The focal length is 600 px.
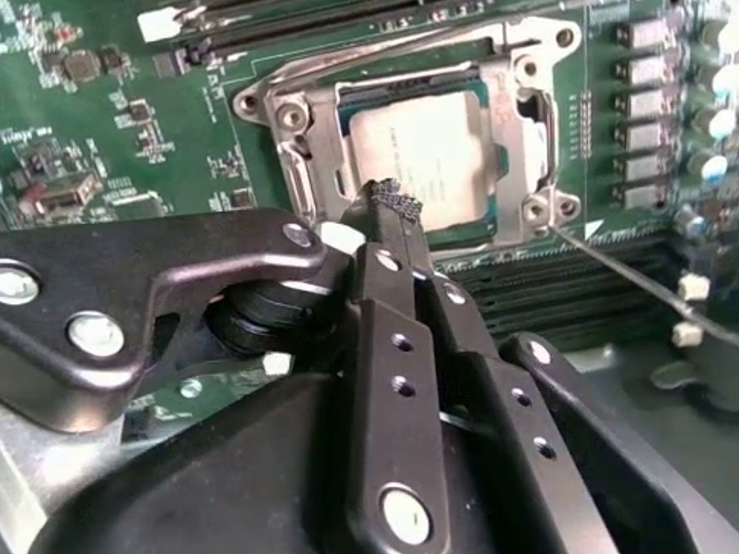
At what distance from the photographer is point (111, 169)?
0.184m

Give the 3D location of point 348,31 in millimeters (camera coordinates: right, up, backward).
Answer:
(-6, 70, -167)

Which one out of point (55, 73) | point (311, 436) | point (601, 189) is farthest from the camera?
point (601, 189)

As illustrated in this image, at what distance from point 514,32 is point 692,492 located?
12.7cm

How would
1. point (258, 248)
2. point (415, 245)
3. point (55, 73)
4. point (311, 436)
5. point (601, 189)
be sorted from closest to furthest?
point (311, 436) < point (258, 248) < point (415, 245) < point (55, 73) < point (601, 189)

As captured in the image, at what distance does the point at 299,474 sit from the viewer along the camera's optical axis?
0.071 meters

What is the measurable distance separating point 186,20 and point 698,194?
0.172 meters

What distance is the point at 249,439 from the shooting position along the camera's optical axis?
7.2cm

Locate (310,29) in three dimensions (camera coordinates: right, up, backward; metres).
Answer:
(-0.017, 0.069, -0.164)

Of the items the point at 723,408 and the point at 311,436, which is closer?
the point at 311,436

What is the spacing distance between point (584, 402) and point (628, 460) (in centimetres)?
1.2

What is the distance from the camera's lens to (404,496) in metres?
0.067

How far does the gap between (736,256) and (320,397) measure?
197 mm

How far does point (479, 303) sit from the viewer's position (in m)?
0.219

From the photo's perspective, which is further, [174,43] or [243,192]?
[243,192]

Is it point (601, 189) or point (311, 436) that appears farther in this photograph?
point (601, 189)

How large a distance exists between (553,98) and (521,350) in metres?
0.099

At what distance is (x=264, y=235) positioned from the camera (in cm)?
10.8

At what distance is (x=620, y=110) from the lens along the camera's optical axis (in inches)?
7.36

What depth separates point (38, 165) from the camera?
0.179m

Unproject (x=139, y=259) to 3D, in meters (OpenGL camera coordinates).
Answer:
(-0.033, 0.003, -0.085)

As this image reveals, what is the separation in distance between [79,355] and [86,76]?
0.431ft

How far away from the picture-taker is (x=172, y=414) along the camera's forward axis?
24.1cm
